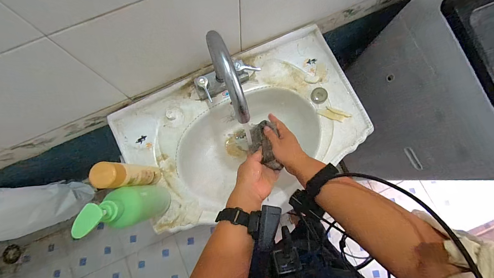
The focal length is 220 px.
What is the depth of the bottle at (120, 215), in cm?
44.6
